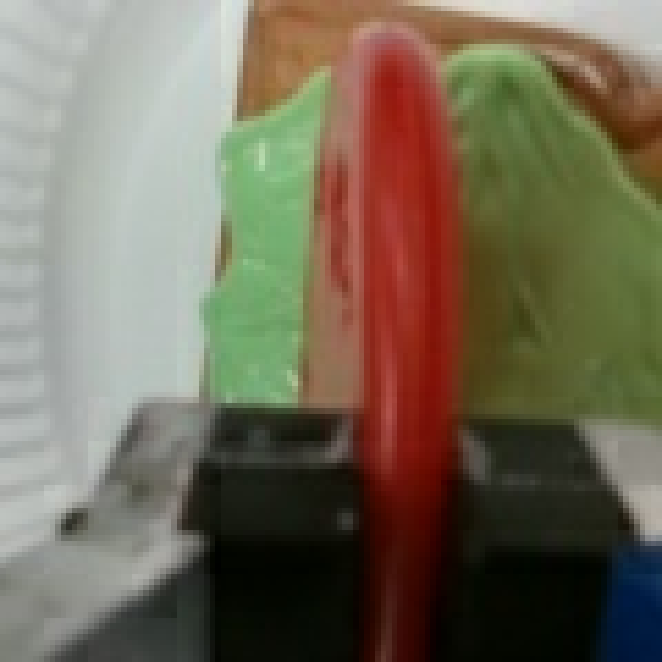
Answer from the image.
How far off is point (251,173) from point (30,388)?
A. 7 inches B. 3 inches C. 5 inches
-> B.
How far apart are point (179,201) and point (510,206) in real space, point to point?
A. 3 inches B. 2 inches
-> A.
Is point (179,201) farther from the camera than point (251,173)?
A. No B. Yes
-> B.
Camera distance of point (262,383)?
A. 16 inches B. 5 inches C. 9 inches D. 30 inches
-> B.
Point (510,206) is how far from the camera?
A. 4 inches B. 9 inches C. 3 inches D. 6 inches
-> A.
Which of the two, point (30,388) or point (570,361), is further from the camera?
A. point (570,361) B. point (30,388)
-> B.
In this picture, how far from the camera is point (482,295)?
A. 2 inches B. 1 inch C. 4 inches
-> C.
